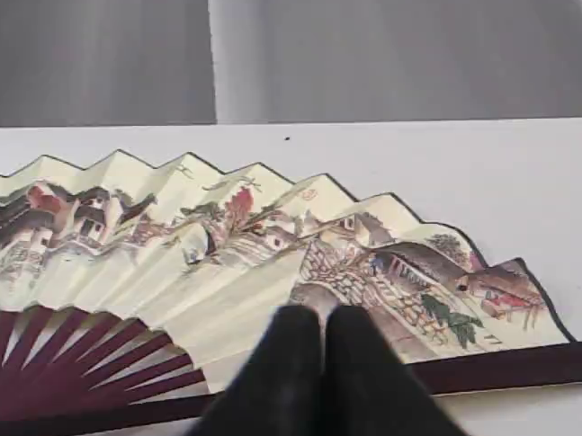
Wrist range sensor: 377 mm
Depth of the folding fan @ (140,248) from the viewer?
516 millimeters
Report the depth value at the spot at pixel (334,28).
1407 millimeters
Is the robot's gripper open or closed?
The gripper looks closed, with its dark, blurry fingers together.
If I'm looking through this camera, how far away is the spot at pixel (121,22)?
1420 millimeters
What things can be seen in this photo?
A decorated folding fan on a white surface, a grey backdrop behind it, and dark, blurry gripper fingers at the bottom.
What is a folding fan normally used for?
It is waved by hand to move air and cool a person down.
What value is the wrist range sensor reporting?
377 mm
